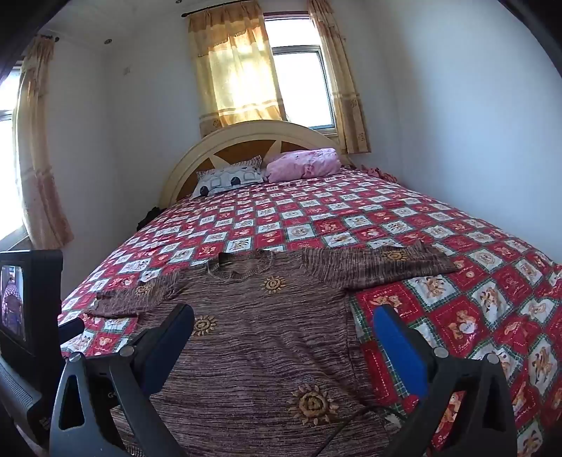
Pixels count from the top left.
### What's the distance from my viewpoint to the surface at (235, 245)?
around 63.7 cm

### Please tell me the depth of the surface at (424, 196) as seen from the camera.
around 83.5 cm

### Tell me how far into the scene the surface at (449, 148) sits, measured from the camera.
around 126.9 cm

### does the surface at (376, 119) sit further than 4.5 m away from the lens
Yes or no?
no

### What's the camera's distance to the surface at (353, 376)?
around 19.8 cm

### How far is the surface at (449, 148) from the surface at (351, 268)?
around 168.3 cm

